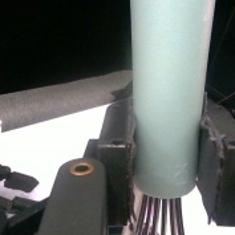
The point at (89, 51) and the pale green handle at (173, 72) differ in depth, and the closer of them is the pale green handle at (173, 72).
The point at (227, 69) lies at roughly 1.589 m from the camera.
The distance between the camera and the point at (181, 66) comes out to 0.081 m.
In camera coordinates, the point at (213, 149) has a depth of 0.078 m.
From the lens, the point at (48, 16) is about 1.326 m away.
The distance separating the pale green handle at (173, 72) and the point at (147, 36) is roughly 0.012 m.
The point at (89, 51) lies at a distance from the point at (227, 69) of about 0.778 m.
Measured from the camera, the point at (64, 7) sits behind the point at (147, 36) by 1.259 m.
